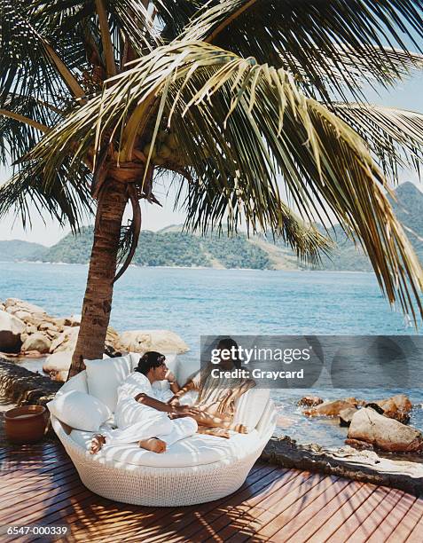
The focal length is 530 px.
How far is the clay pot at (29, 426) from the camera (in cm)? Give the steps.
Edges: (3, 423), (49, 423)
Real size ≈ 31.2 cm
Size in pixels = 49 - 3 = 46 px
Distance from the camera = focal length · real size / size in pixels = 530 · 31.2 / 46 = 359.5 cm
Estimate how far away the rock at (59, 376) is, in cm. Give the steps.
Edges: (49, 376), (68, 376)
Real size ≈ 32.3 cm
Size in pixels = 68 - 49 = 19 px
Distance from the camera = focal length · real size / size in pixels = 530 · 32.3 / 19 = 901.0 cm
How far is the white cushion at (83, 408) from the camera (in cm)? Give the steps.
Edges: (56, 394), (106, 424)
Real size ≈ 34.4 cm
Size in pixels = √((106 - 56)² + (424 - 394)²) = 58 px
Distance from the camera = focal length · real size / size in pixels = 530 · 34.4 / 58 = 314.3 cm
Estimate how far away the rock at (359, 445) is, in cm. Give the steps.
Edges: (344, 441), (374, 448)
Real size ≈ 37.5 cm
Size in pixels = √((374 - 344)² + (448 - 441)²) = 31 px
Distance from the camera = focal length · real size / size in pixels = 530 · 37.5 / 31 = 641.1 cm
